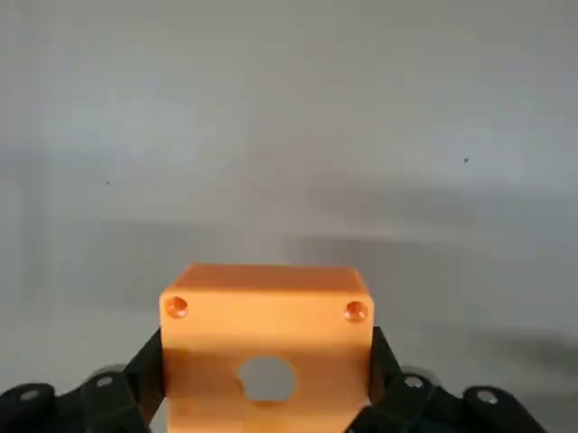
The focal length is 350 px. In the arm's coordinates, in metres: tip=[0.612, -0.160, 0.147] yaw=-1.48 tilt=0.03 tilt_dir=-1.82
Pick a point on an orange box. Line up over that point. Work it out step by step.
Orange box: at (228, 315)
Spot straight below the gripper: (278, 255)
Gap right in the picture ≈ -0.014 m
Gap up in the picture ≈ 0.021 m, after correcting for the viewing angle (in raw pixels, the point is below the landing spot)
Picture right, in the arm's axes = (cos(yaw), sin(yaw)) = (cos(-1.48), sin(-1.48)) = (0.091, -0.996)
Picture up, in the arm's axes = (-sin(yaw), cos(yaw)) = (0.996, 0.091)
Move = gap right × picture right + gap up × picture up = -0.014 × (0.091, -0.996) + 0.021 × (0.996, 0.091) = (0.020, 0.016) m
Goal = tip + move = (0.612, -0.160) + (0.020, 0.016) = (0.632, -0.144) m
Length of the move = √(0.020² + 0.016²) = 0.026 m
Lined up before moving (within 0.02 m)? 0.026 ≥ 0.02, so no
